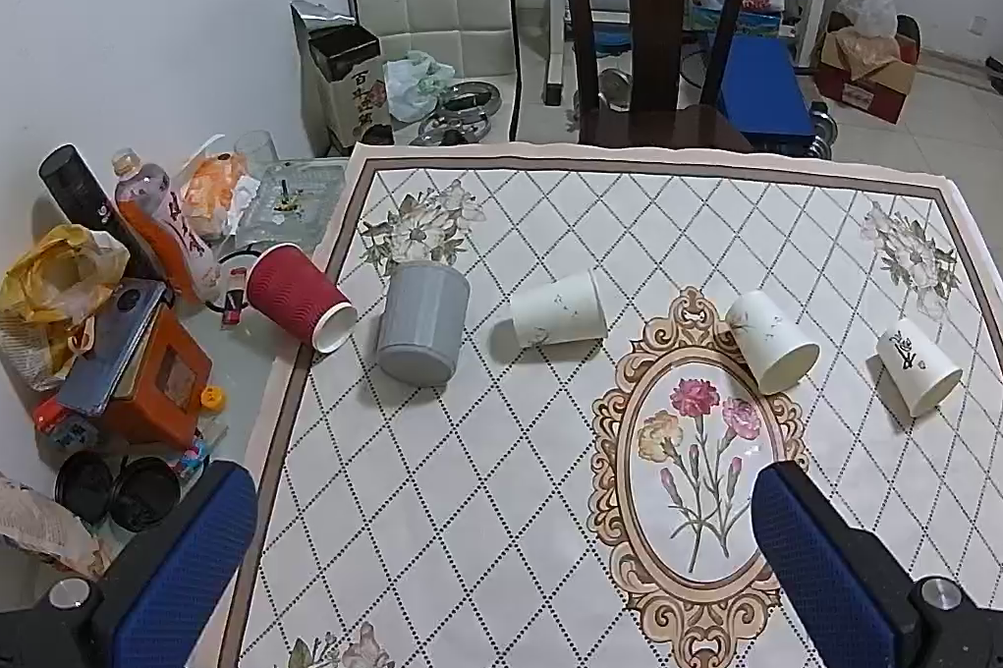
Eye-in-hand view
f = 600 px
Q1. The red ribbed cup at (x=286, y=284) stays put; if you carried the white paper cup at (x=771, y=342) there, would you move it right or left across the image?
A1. left

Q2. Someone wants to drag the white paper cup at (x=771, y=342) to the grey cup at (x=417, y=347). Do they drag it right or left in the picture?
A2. left

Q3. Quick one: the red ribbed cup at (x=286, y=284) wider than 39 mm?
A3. yes

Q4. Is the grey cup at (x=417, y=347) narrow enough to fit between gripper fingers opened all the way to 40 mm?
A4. no

